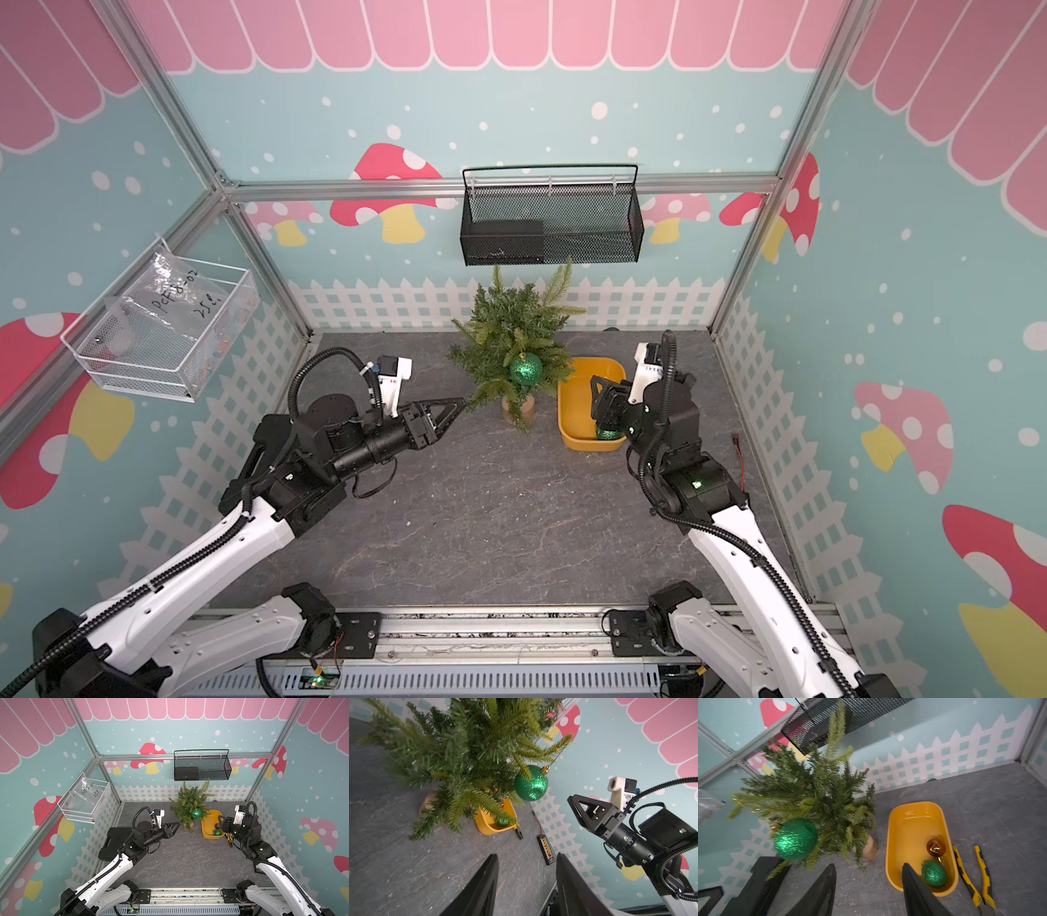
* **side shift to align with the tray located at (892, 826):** 6.9 centimetres right
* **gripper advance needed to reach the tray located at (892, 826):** 28.3 centimetres
